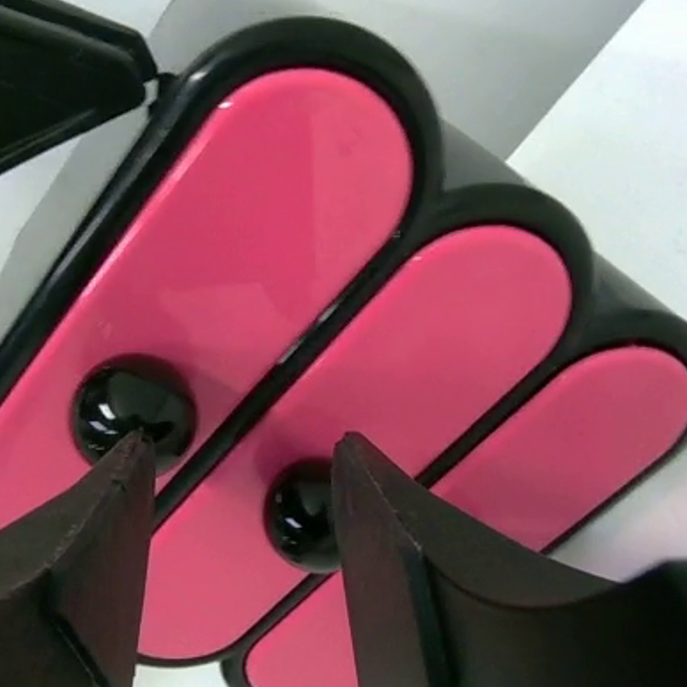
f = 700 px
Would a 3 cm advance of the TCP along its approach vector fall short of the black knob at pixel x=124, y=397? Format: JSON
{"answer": false}

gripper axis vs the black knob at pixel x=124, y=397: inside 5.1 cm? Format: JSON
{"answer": true}

